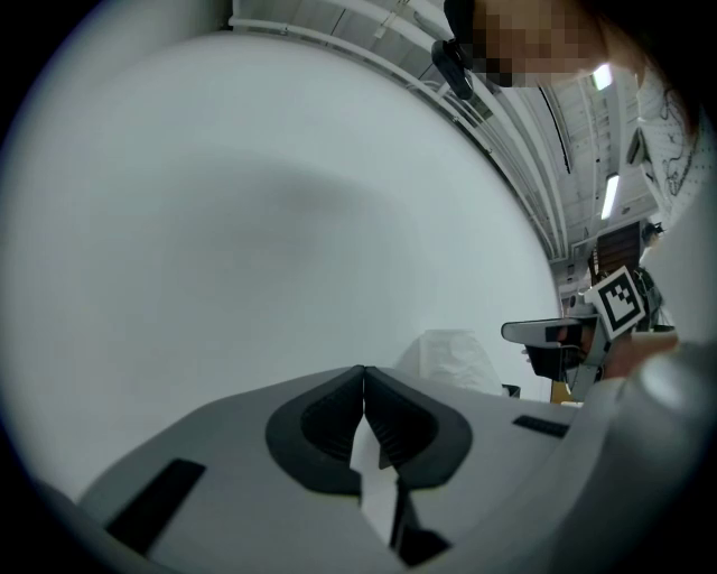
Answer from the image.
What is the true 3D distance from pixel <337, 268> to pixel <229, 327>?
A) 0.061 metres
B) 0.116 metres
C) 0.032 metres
B)
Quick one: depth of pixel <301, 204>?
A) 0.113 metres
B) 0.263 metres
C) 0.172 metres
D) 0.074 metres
C)
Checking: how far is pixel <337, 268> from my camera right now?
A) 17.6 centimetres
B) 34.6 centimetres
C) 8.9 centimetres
A)
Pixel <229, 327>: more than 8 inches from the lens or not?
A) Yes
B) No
B)
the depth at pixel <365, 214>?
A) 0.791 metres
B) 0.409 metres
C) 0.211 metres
C)
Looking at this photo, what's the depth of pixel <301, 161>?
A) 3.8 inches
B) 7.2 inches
B)
